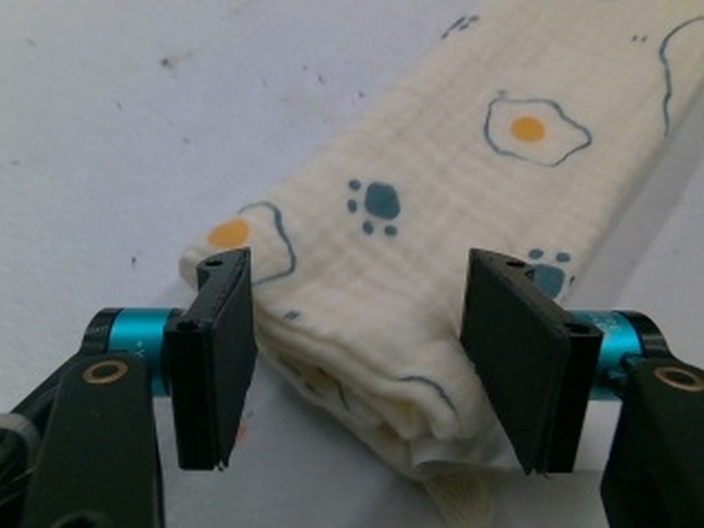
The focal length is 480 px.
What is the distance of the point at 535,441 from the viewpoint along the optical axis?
75mm

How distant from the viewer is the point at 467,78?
0.487ft

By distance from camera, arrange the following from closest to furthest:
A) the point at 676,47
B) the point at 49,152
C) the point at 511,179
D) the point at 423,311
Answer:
the point at 423,311
the point at 511,179
the point at 49,152
the point at 676,47

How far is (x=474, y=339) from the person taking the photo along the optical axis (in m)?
0.093

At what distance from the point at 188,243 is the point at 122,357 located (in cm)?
6.9

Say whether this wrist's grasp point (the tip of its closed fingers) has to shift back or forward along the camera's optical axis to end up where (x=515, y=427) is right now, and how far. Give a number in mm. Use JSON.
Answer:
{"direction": "back", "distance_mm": 34}

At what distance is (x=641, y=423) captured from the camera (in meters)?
0.065

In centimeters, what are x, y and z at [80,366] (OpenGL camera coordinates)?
(-3.9, -1.5, -6.6)

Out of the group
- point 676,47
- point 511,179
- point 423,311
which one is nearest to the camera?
point 423,311

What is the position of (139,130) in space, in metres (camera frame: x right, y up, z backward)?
(-0.072, 0.045, -0.155)

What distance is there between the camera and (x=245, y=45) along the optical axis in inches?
7.24

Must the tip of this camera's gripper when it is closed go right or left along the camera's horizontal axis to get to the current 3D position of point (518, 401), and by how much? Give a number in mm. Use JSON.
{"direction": "right", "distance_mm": 26}

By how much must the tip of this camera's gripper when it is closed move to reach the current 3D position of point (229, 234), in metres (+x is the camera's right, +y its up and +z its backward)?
(-0.026, 0.014, 0.014)

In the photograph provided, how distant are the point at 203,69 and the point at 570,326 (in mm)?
157

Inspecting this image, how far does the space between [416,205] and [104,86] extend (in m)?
0.128

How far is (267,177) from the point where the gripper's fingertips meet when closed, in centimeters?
5.6

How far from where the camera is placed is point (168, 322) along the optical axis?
2.82 inches

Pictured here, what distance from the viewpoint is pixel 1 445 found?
58mm

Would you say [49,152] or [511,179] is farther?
[49,152]

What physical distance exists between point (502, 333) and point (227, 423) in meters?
0.049

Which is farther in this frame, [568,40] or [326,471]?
[568,40]

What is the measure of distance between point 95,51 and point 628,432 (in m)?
0.204

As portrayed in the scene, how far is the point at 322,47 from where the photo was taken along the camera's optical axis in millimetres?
186

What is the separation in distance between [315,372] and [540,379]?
42 mm

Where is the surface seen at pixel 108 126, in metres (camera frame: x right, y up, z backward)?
(-0.083, 0.047, -0.156)

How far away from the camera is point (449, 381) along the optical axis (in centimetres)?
8.8

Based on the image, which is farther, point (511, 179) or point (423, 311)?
point (511, 179)
